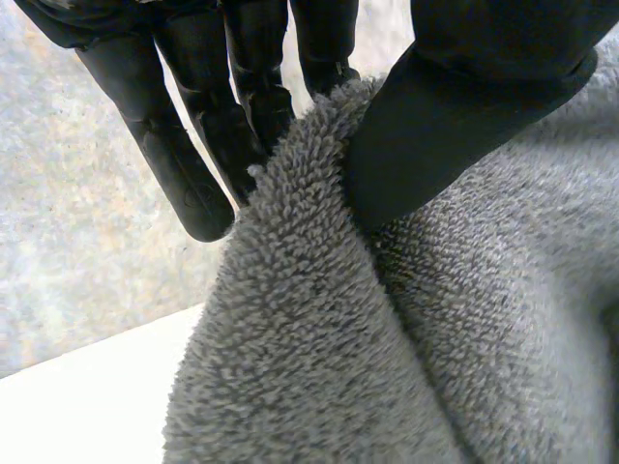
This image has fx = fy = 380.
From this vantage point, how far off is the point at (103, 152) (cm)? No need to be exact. 56
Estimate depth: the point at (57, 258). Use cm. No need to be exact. 56
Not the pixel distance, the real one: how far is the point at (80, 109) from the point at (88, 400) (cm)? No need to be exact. 39
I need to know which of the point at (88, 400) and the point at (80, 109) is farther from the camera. point at (80, 109)
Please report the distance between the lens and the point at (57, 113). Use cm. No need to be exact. 53
